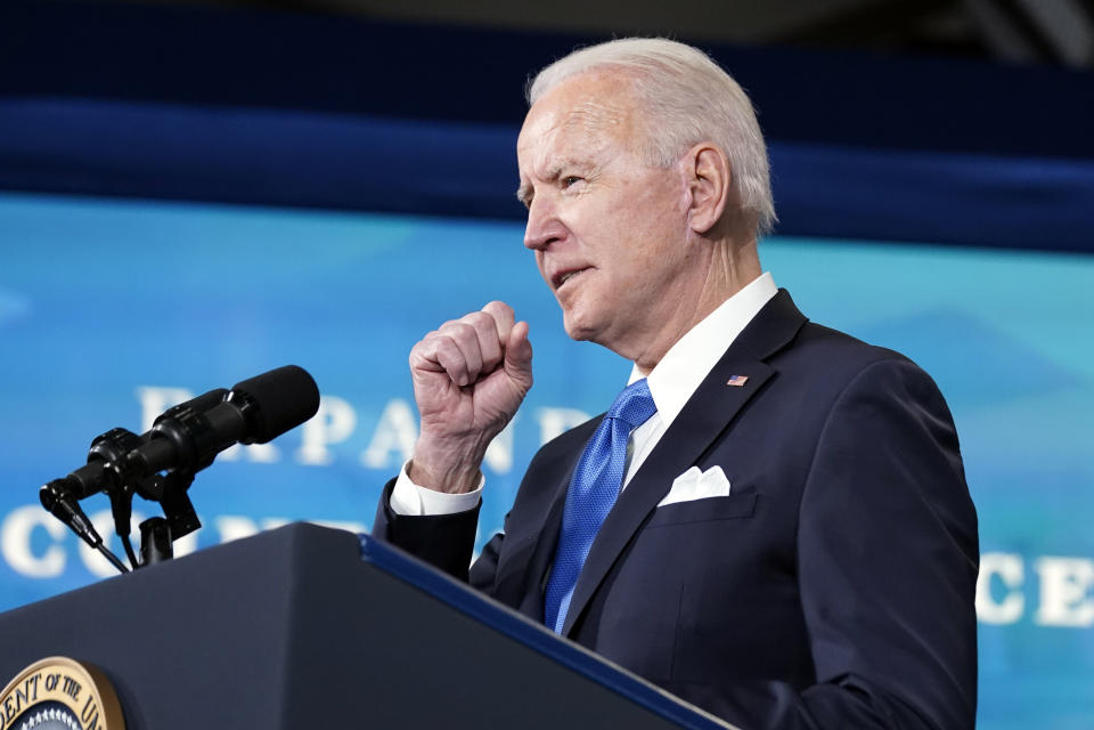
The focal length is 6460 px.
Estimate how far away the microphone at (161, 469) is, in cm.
465.3
